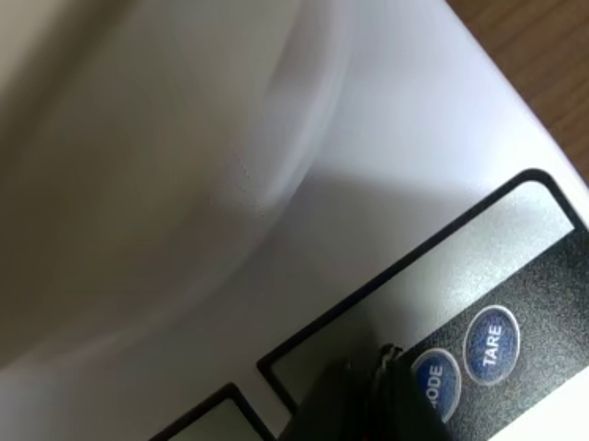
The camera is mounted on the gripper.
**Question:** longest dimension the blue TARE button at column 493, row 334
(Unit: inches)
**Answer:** 0.6 inches.

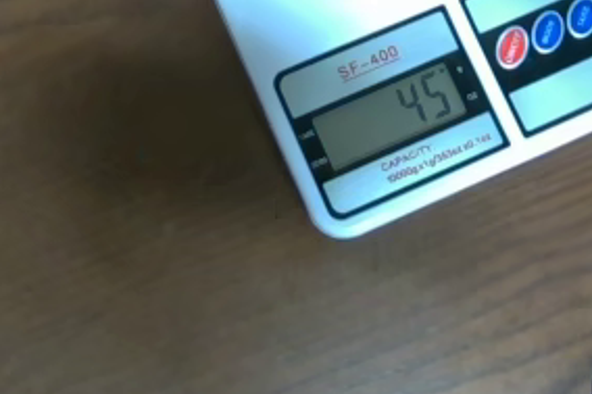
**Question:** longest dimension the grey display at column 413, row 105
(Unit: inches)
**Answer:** 2.0 inches.

